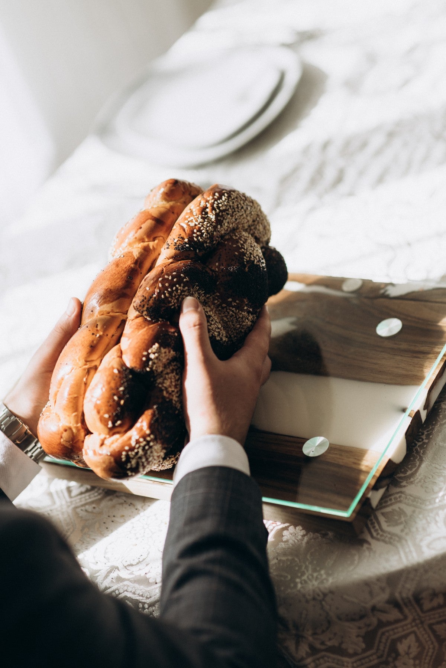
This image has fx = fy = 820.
Input: Identify the one closer to the camera: the spot at (165,290) or the spot at (223,507).
1: the spot at (165,290) 2: the spot at (223,507)
Output: 2
Input: how about the braided challah bread at (153,337), is it farther than 400 mm from the camera
1: Yes 2: No
Output: 1
Input: please estimate depth for the spot at (385,375)
1: 771 mm 2: 1207 mm
Output: 1
Input: Estimate depth: the spot at (133,552).
1: 751 mm 2: 353 mm
Output: 1
Input: How far off is the braided challah bread at (153,337) from the spot at (223,507)?
1: 186 mm 2: 112 mm
Output: 1
